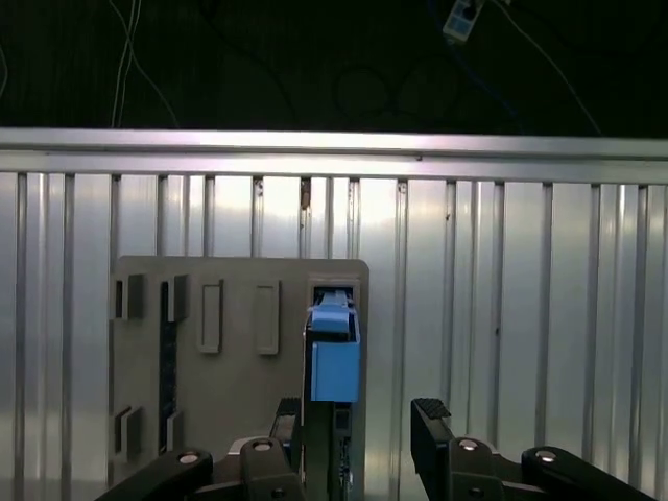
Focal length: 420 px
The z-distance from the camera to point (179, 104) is 1.174 metres.
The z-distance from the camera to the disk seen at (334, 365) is 0.183 metres.
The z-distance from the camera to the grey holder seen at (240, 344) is 0.334 metres.
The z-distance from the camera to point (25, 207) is 0.349 metres.
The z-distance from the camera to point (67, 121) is 1.191 metres.
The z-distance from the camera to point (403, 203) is 0.347 metres.
